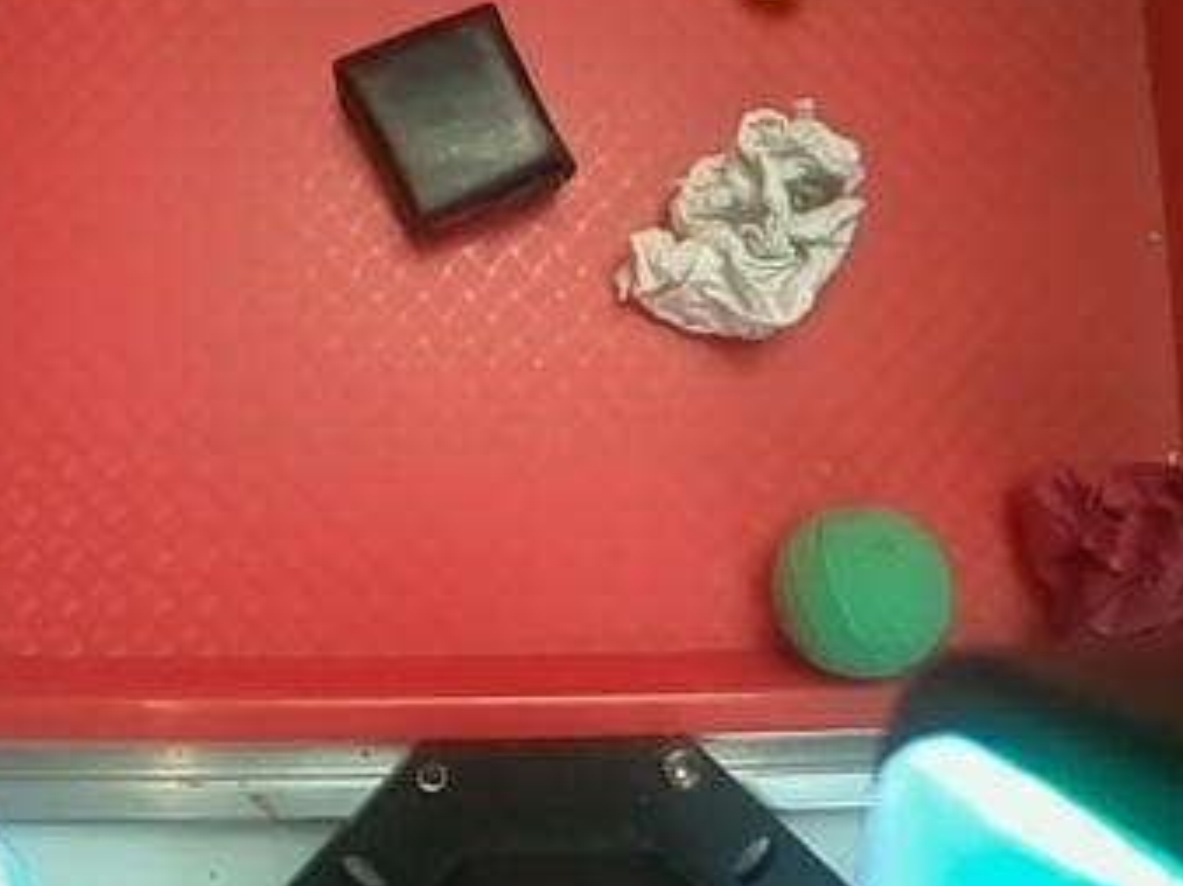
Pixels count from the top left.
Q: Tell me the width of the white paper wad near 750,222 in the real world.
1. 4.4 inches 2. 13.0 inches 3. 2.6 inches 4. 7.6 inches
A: 3.
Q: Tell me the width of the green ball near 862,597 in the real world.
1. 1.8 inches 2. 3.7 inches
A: 1.
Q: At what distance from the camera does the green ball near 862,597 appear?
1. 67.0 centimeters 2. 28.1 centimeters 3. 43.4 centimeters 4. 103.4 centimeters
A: 2.
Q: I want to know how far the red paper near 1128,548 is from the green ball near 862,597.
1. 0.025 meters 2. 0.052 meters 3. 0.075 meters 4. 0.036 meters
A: 3.
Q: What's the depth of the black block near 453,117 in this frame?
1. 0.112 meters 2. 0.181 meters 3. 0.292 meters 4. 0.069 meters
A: 3.
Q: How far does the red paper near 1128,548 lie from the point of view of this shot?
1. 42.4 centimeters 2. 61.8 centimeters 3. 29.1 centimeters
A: 3.
